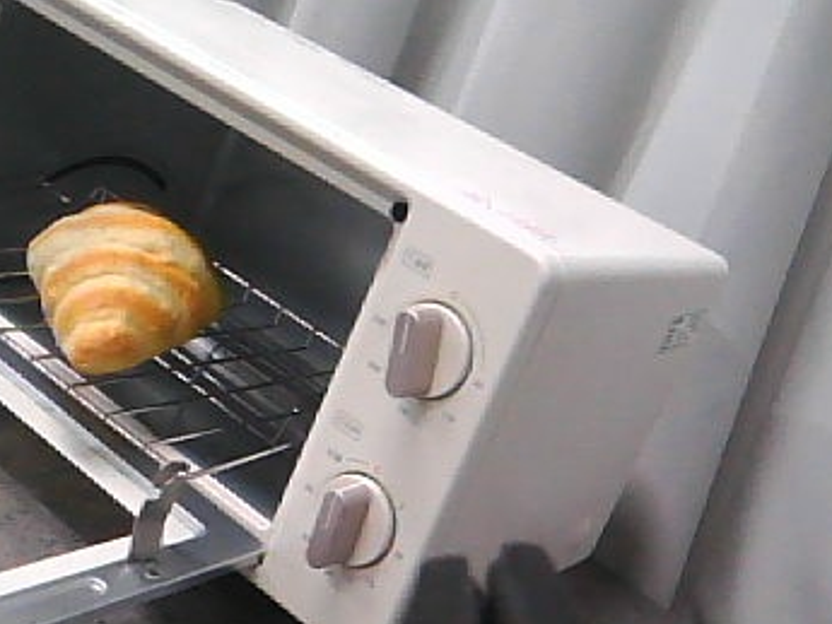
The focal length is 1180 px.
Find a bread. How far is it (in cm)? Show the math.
Pixel: (129, 285)
Edge pixels: (47, 316), (200, 243)
Size in the image = √((200 − 47)² + (316 − 243)²) = 170 px
Real size ≈ 7.2 cm
Depth = focal length × real size / size in the image = 1180 × 7.2 / 170 = 50.0 cm
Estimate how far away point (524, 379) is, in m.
0.433
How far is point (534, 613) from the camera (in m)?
0.097
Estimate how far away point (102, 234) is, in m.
0.504
